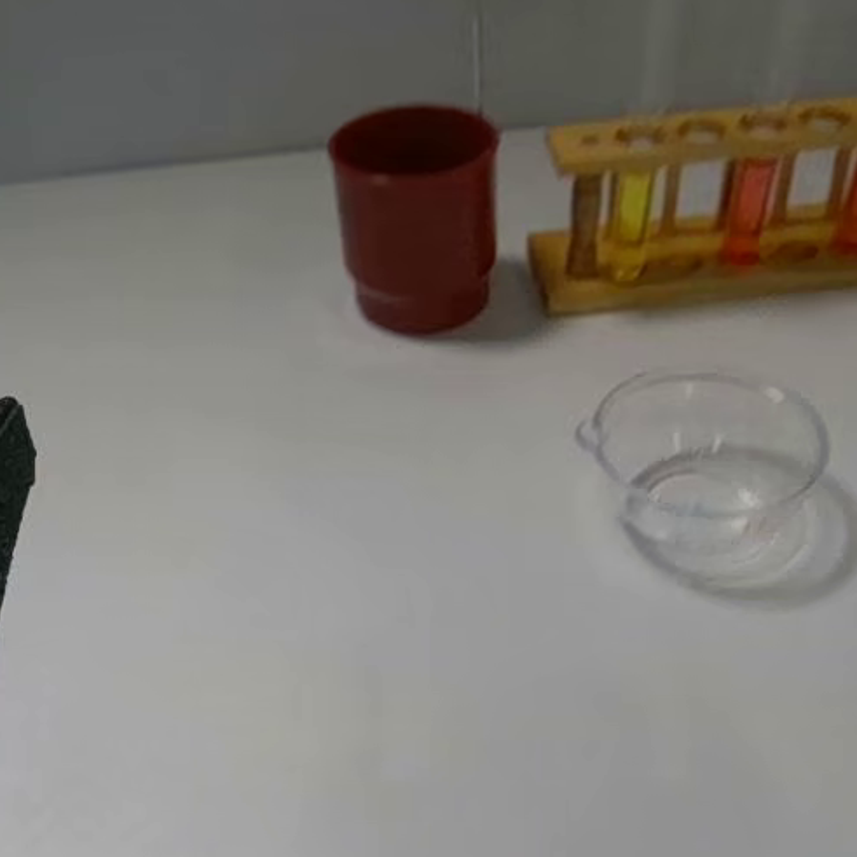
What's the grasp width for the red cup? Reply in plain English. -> I'd estimate 2.8 in.
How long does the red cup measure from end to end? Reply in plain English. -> Roughly 4.5 in.
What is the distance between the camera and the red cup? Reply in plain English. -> Estimated at 20.2 in.
